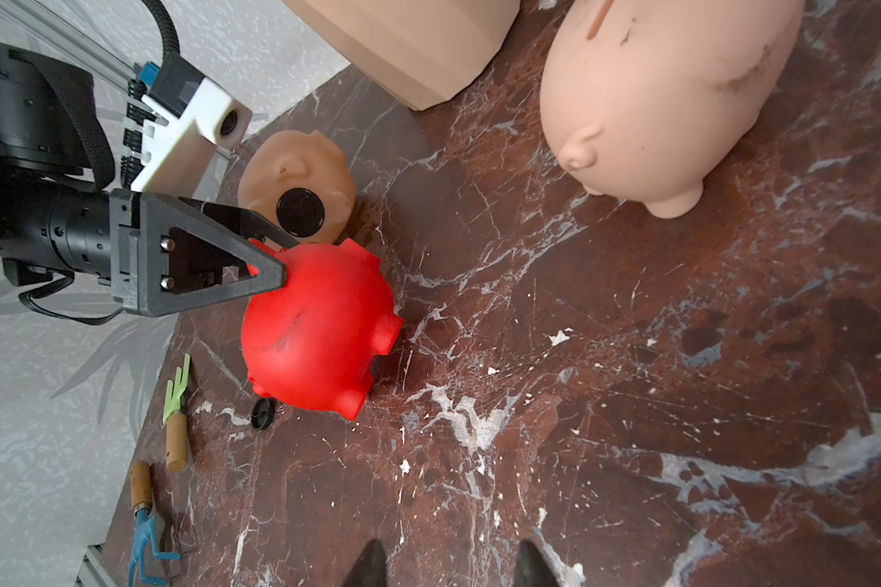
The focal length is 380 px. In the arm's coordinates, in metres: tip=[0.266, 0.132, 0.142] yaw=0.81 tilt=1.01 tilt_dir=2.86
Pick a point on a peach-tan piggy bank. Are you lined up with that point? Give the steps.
Peach-tan piggy bank: pixel (664, 100)
Spot straight below the gripper: (604, 531)
Offset right in the image ~ 0.071 m
Offset up in the image ~ 0.157 m
Image right, in the arm's axes = (cos(yaw), sin(yaw)) = (cos(0.81), sin(0.81)) = (0.689, 0.724)
Image up, in the arm's axes = (-sin(yaw), cos(yaw)) = (-0.724, 0.689)
Move = offset right * image right + offset up * image up = 0.071 * (0.689, 0.724) + 0.157 * (-0.724, 0.689) = (-0.065, 0.160) m
Target = tip + move = (0.266, 0.132) + (-0.065, 0.160) = (0.201, 0.292) m
Distance to move = sqrt((-0.065)**2 + 0.160**2) = 0.173 m
Lined up (within 0.02 m)? 0.173 >= 0.02, so no
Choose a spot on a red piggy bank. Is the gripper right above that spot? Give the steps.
Red piggy bank: pixel (316, 332)
Spot straight below the gripper: (604, 531)
Offset right in the image ~ -0.136 m
Offset up in the image ~ 0.107 m
Image right, in the arm's axes = (cos(yaw), sin(yaw)) = (cos(0.81), sin(0.81)) = (0.689, 0.724)
Image up, in the arm's axes = (-sin(yaw), cos(yaw)) = (-0.724, 0.689)
Move = offset right * image right + offset up * image up = -0.136 * (0.689, 0.724) + 0.107 * (-0.724, 0.689) = (-0.171, -0.025) m
Target = tip + move = (0.266, 0.132) + (-0.171, -0.025) = (0.095, 0.107) m
Distance to move = sqrt((-0.171)**2 + (-0.025)**2) = 0.173 m
Lined up (within 0.02 m)? 0.173 >= 0.02, so no
